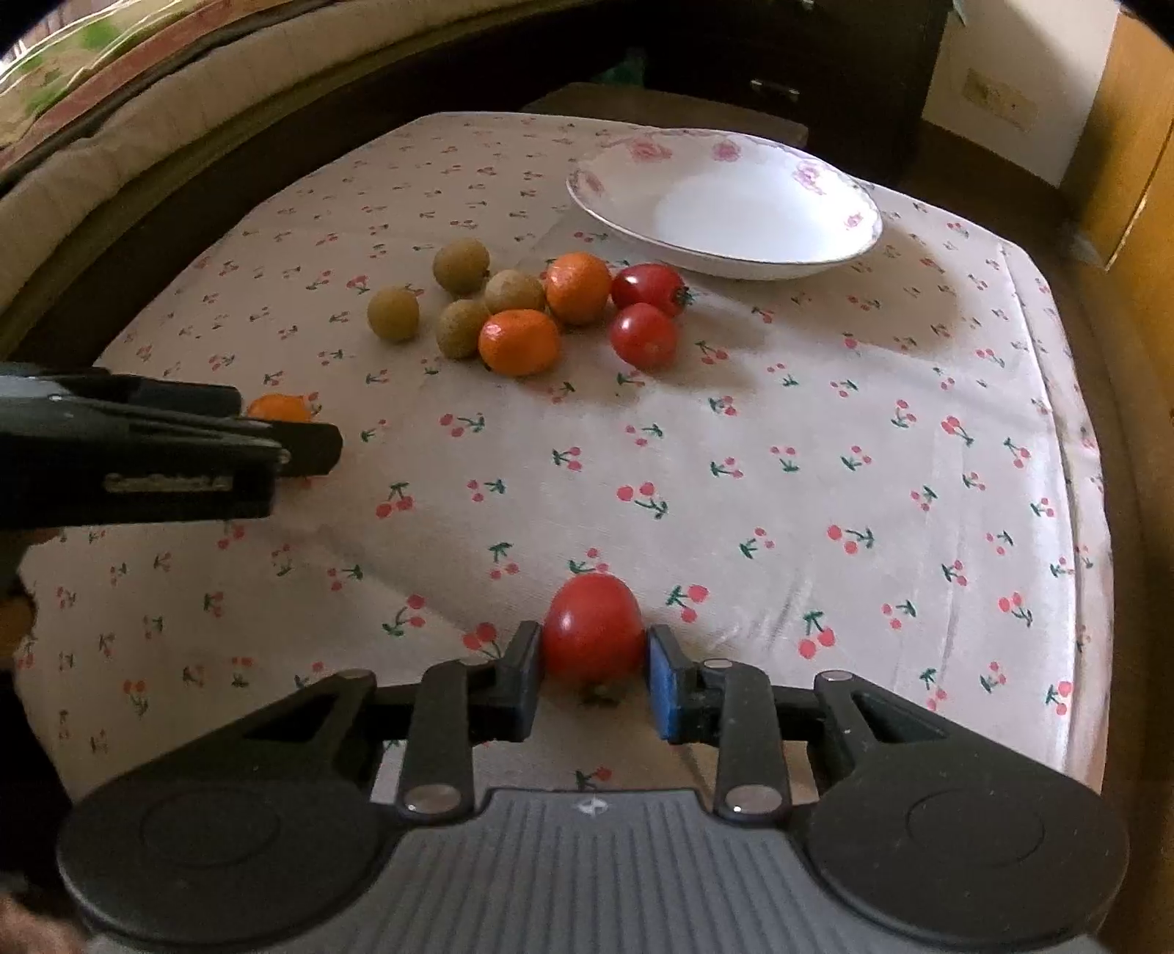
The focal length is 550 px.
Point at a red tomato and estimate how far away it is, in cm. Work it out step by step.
Location: (593, 630)
Endpoints: (543, 627), (643, 627)
Span in pixels = 643 − 543 = 100 px
True span ≈ 2.6 cm
Depth = focal length × true span ÷ span in pixels = 550 × 2.6 ÷ 100 = 14.3 cm
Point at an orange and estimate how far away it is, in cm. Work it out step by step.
Location: (515, 343)
Endpoints: (478, 343), (559, 343)
Span in pixels = 559 − 478 = 81 px
True span ≈ 3.4 cm
Depth = focal length × true span ÷ span in pixels = 550 × 3.4 ÷ 81 = 23.1 cm
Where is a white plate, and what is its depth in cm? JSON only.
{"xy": [719, 203], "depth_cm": 30.7}
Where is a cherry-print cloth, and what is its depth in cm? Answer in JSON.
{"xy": [858, 475], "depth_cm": 20.6}
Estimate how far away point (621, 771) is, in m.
0.153
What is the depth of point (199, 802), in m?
0.046
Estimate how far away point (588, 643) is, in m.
0.132
